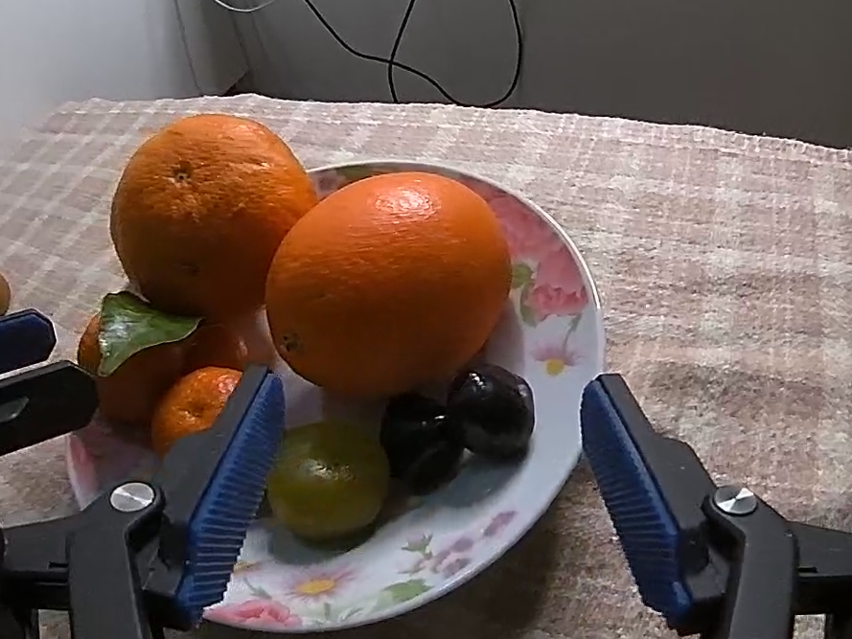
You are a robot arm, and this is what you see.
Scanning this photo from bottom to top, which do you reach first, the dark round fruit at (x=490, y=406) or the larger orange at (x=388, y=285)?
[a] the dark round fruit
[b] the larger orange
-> a
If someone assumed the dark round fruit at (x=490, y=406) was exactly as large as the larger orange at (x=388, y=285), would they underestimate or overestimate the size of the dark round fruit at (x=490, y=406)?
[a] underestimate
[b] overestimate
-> b
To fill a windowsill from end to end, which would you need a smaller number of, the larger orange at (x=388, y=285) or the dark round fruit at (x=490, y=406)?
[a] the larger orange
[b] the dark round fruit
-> a
